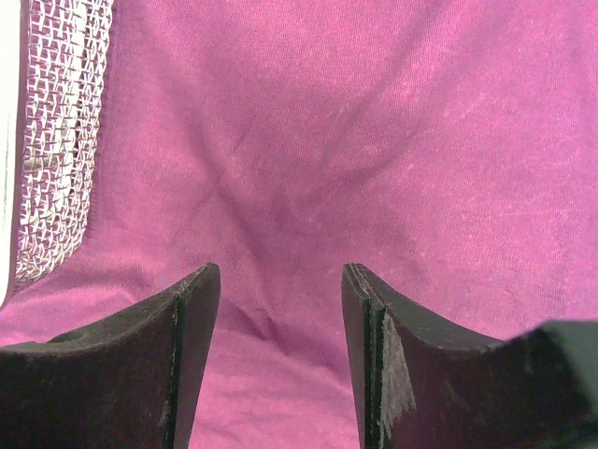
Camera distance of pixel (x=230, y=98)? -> 179 mm
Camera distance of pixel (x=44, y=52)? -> 138 mm
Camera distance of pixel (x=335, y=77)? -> 174 mm
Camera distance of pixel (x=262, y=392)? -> 222 mm
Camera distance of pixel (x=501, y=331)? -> 206 mm
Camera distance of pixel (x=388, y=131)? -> 180 mm
